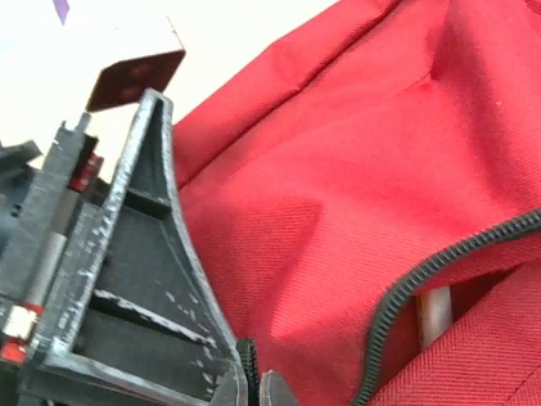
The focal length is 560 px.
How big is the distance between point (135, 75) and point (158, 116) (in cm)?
5.7

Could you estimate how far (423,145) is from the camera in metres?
0.23

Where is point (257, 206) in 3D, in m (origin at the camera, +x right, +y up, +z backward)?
(-0.005, -0.002, -0.220)

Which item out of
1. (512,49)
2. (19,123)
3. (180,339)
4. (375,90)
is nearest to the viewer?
(180,339)

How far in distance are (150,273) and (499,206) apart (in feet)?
0.40

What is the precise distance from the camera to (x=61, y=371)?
0.15 m

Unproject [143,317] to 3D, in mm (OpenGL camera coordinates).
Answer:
(-42, -38, -180)

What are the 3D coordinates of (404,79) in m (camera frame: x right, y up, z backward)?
(0.064, 0.059, -0.274)

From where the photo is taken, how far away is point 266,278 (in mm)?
214

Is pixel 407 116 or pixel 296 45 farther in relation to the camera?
pixel 296 45

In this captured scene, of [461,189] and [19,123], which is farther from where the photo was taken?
[19,123]

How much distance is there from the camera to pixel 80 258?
16.8cm

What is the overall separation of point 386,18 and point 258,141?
0.09m

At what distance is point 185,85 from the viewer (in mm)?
450

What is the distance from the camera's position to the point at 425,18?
0.943ft

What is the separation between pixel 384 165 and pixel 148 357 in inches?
4.68

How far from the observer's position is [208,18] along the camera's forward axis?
0.49m

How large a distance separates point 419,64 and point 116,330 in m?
0.19

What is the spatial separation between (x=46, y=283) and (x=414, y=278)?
0.11 m

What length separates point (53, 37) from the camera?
1.808 feet

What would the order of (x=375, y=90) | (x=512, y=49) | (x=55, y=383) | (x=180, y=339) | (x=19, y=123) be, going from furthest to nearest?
(x=19, y=123) → (x=375, y=90) → (x=512, y=49) → (x=180, y=339) → (x=55, y=383)

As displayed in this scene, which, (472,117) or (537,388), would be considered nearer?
(537,388)

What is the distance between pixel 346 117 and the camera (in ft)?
0.85
